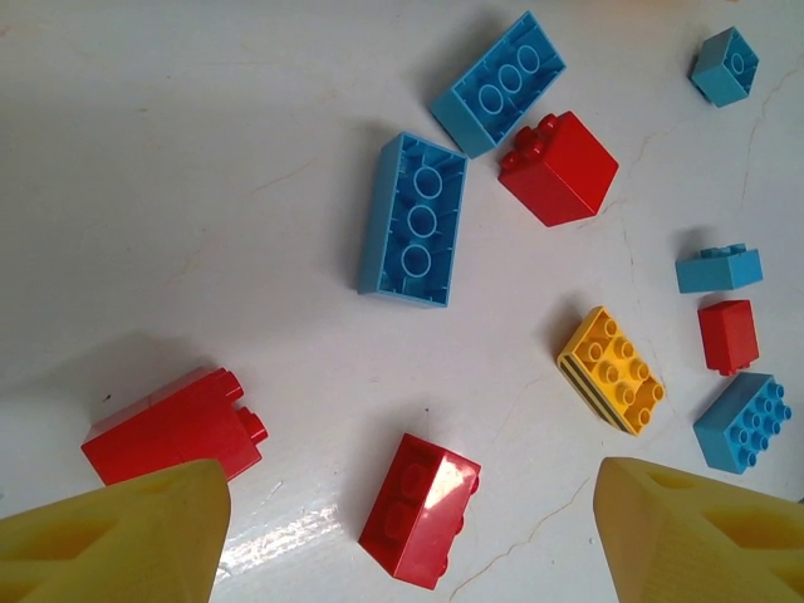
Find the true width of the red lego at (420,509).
4 cm

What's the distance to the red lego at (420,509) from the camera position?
18 cm

